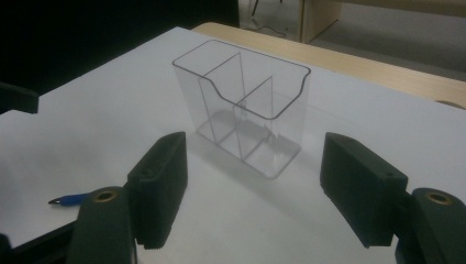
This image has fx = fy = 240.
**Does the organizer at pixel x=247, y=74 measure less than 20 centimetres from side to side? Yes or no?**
Yes

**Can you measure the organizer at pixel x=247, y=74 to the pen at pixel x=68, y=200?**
Around 23.5 centimetres

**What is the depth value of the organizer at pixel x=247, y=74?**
Around 26.3 centimetres

